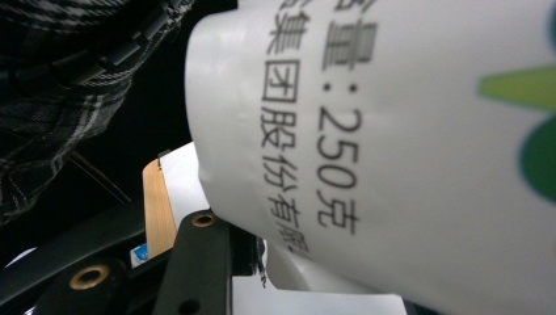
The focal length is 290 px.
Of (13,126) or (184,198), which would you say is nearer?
(13,126)

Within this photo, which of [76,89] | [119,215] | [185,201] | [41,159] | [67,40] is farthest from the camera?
[119,215]

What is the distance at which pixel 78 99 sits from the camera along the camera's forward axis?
0.12 meters

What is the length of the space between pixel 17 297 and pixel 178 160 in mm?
247

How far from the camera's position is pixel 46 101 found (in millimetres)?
117

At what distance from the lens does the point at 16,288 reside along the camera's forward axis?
1.150 feet

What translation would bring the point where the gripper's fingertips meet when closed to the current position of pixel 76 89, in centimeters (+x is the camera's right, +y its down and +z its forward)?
(-9.2, -3.4, 0.4)

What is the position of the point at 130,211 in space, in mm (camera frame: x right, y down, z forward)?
(-204, 76, 395)

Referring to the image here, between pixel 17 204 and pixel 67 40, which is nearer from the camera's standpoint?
pixel 67 40

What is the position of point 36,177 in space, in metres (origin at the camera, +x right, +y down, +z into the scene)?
(-0.149, 0.013, 0.174)

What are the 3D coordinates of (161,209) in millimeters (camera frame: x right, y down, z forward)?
(-141, 64, 348)

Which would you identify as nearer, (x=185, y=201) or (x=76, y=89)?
(x=76, y=89)

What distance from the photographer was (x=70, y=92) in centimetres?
11.6

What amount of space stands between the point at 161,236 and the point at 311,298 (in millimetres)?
196

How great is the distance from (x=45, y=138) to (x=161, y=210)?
226 mm

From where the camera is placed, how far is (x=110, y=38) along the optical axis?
0.10 metres

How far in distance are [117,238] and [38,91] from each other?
31.5 cm

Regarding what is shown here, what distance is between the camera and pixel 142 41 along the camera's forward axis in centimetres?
10.4

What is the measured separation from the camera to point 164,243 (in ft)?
0.98

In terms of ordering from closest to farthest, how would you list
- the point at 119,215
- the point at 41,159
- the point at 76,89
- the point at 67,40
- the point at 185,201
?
the point at 67,40 < the point at 76,89 < the point at 41,159 < the point at 185,201 < the point at 119,215

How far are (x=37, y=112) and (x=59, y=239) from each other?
368 mm

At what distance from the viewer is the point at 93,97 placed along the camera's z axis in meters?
0.12

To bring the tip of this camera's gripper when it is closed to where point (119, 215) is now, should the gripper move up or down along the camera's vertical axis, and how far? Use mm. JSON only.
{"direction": "down", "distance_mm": 75}

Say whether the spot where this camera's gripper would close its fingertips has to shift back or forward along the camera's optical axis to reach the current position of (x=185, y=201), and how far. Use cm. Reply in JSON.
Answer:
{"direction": "forward", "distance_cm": 20.4}

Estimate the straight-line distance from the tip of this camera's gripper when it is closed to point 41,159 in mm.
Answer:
150

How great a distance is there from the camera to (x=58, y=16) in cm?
8.3

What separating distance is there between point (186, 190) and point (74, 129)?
0.662 feet
